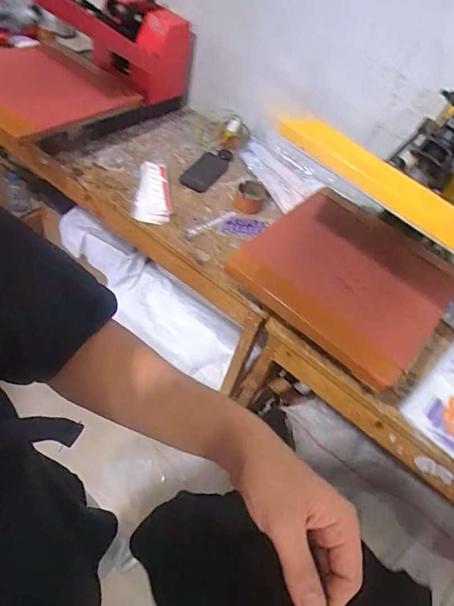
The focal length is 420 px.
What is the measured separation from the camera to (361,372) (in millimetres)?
737

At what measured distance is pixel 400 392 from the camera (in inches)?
33.91

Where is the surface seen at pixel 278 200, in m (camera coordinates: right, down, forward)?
(0.137, -0.270, 1.119)

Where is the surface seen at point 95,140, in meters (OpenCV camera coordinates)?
(-0.348, -0.428, 1.117)

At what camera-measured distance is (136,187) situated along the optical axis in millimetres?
1035

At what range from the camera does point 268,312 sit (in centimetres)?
91.7

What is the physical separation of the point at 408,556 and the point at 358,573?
1246mm

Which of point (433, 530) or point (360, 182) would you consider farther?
point (433, 530)

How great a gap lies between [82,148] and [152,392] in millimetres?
921

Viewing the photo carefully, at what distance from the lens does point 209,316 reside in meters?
1.481

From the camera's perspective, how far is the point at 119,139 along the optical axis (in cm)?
118.2

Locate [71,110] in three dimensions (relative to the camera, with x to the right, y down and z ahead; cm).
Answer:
(-47.0, -58.0, 127.7)

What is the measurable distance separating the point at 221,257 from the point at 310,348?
0.297 metres

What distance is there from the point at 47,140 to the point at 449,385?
108.8 cm

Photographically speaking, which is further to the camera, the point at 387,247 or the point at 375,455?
the point at 375,455

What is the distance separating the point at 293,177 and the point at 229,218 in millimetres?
256

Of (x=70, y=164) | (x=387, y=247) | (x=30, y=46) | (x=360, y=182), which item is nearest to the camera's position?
(x=360, y=182)

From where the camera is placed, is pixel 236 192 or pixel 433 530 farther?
pixel 433 530

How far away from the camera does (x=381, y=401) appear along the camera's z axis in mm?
836

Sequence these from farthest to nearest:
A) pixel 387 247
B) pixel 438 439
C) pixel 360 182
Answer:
pixel 387 247 > pixel 438 439 > pixel 360 182

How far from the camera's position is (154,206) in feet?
3.321

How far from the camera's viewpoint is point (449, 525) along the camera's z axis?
1.242 metres

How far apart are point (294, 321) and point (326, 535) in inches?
19.56
